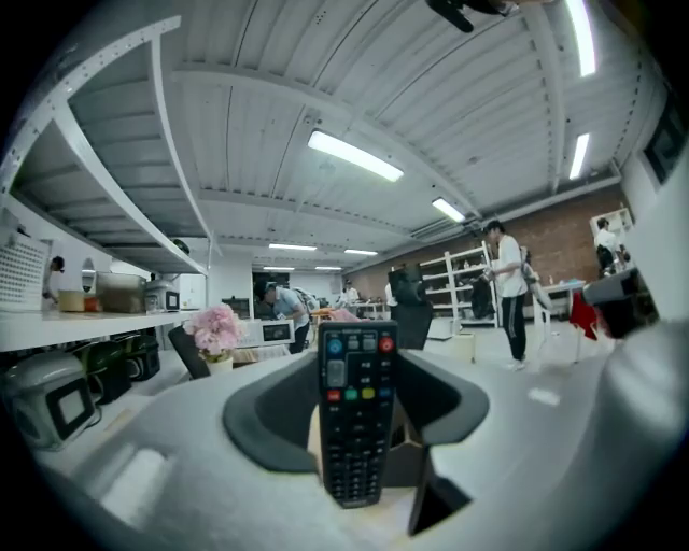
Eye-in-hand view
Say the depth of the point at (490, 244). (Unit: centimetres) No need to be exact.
about 345 centimetres
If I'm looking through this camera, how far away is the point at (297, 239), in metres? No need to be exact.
about 4.51 metres
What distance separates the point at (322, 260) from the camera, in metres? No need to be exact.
about 5.15 metres
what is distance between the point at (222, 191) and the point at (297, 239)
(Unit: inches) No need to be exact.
about 99 inches
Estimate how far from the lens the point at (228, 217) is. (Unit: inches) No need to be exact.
about 112 inches
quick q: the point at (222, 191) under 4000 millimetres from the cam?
yep
